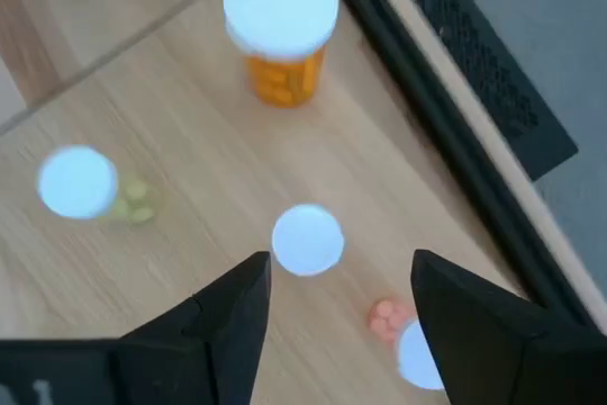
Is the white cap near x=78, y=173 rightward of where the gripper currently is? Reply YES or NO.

NO.

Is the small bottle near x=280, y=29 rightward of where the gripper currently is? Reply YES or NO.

NO.

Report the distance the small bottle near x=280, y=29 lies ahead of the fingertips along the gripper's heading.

Approx. 5.9 centimetres.

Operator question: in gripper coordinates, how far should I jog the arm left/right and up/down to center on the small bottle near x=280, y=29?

2.1 centimetres to the left, 6.9 centimetres up.

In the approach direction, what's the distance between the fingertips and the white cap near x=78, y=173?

Approx. 3.4 centimetres.

